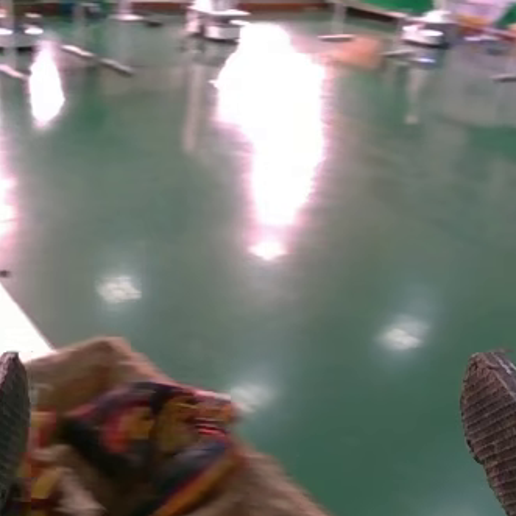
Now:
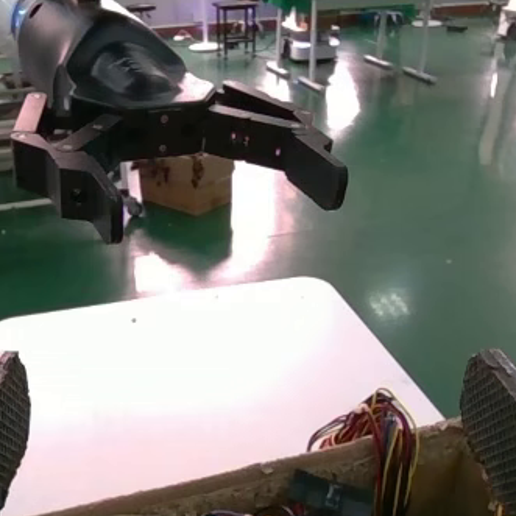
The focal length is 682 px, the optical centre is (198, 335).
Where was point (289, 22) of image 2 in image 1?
out of view
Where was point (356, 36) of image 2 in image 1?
[57, 26]
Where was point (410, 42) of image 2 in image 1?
[110, 35]
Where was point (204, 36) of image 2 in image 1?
out of view
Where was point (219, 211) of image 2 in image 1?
out of view
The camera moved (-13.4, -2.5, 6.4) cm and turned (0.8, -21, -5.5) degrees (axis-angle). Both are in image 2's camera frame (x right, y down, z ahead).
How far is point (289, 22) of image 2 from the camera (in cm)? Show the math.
Same point in image 1: out of view, so can't triangulate
Depth by eye ≈ 501.4 cm
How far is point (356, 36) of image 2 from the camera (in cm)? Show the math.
Same point in image 1: (57, 26)
Lens distortion: small
With the camera's turn undone = (57, 26) rotated by (-0.8, 21, 5.5) degrees = (339, 37)
Disparity in x = 339 - 356 = -17 px
Pixels from centre = 339 - 198 = 141 px
Depth = (focal length · move right - pixels from centre · move ahead) / disparity = (682 · (-13.4) - 141 · 6.4) / (-17) = (-9138.8 - 902.4) / (-17) = -10041.2 / (-17) = 590.7 cm
